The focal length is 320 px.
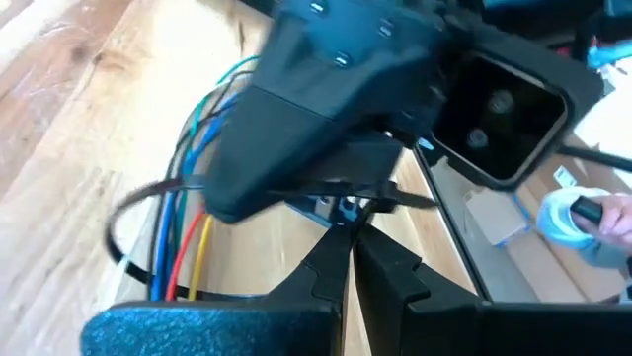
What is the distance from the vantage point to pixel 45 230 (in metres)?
0.132

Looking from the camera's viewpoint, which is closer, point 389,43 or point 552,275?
point 389,43

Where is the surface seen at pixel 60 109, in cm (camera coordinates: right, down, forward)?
(-13.9, -3.8, 17.1)

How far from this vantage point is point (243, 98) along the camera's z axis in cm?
9.4

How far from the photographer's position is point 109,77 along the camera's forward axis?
8.00 inches

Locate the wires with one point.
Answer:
(186,242)

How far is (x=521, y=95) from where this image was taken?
11.4 cm

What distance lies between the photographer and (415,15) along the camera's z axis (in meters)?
0.096

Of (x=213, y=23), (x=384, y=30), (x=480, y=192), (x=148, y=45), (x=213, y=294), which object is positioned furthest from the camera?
(x=480, y=192)

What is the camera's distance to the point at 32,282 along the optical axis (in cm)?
12.0

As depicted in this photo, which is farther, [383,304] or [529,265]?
[529,265]

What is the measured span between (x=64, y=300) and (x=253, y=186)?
10.2cm

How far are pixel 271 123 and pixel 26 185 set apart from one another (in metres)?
0.126

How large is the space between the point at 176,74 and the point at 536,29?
23.1 cm

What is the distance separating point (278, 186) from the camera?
88mm

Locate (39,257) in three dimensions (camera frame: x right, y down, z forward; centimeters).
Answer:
(-11.0, 3.1, 12.5)

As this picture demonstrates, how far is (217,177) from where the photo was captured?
0.262ft
